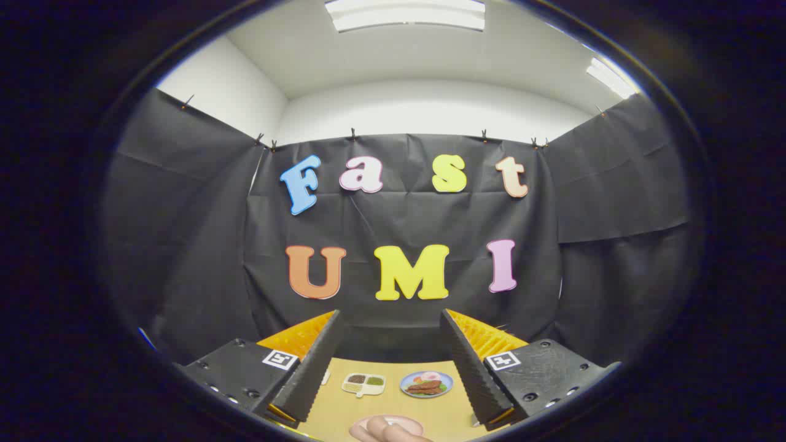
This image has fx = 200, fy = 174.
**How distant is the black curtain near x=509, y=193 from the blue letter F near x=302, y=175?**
47.6 in

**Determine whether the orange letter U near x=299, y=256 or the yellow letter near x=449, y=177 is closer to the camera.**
the orange letter U

